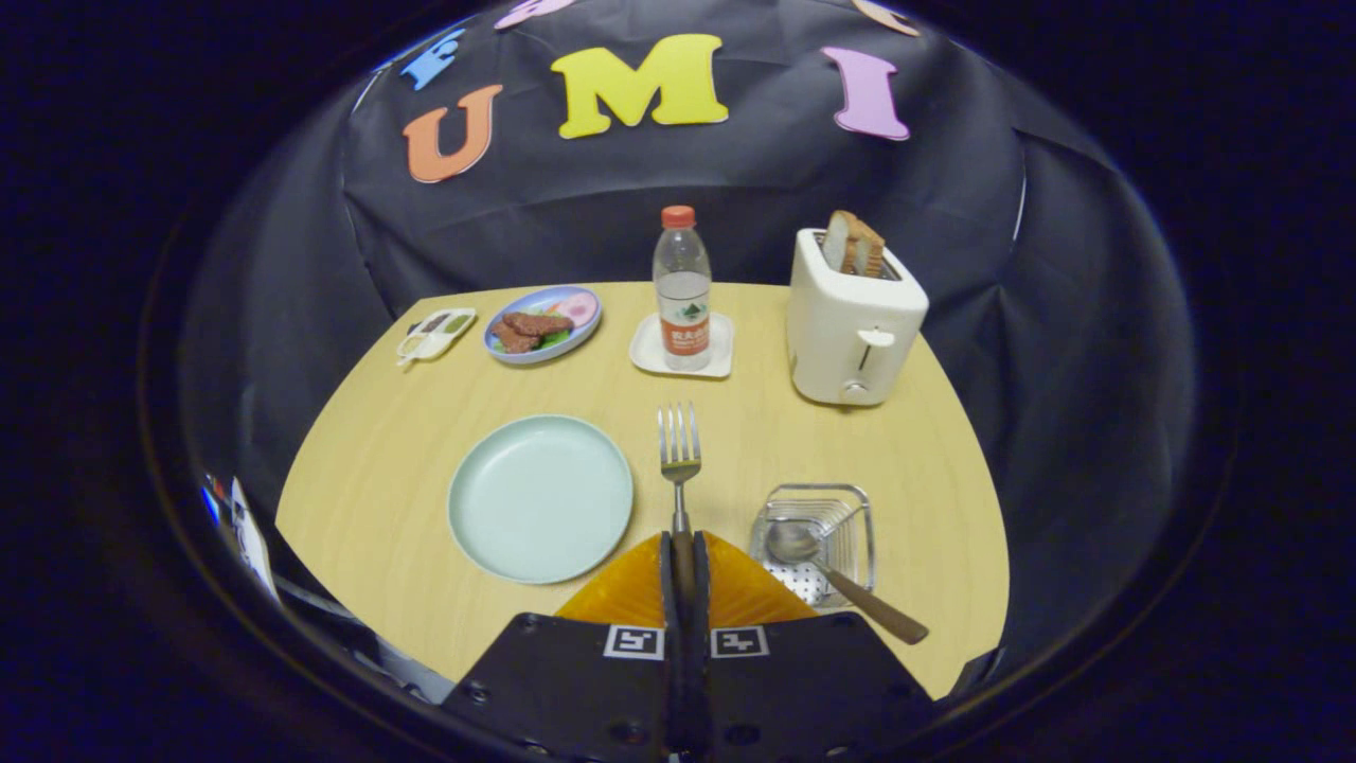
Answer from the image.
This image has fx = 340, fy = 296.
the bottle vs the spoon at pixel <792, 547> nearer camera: spoon
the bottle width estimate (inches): 2.3
